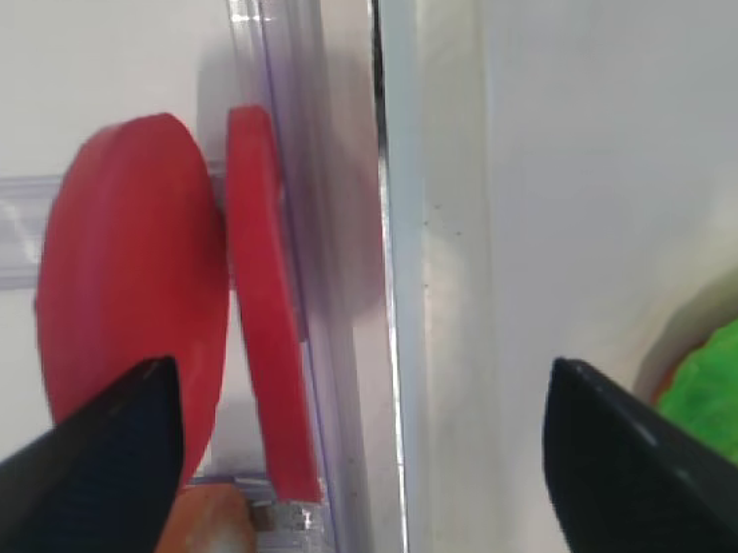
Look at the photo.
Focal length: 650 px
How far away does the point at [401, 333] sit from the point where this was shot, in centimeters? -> Estimated at 20.1 centimeters.
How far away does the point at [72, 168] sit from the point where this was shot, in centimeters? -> Estimated at 11.2 centimeters.
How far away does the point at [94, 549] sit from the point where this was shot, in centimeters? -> Estimated at 8.7 centimeters.
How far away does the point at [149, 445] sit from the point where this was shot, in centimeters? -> Estimated at 10.5 centimeters.
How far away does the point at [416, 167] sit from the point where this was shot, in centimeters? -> Estimated at 17.3 centimeters.
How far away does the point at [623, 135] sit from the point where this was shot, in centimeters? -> Estimated at 16.5 centimeters.
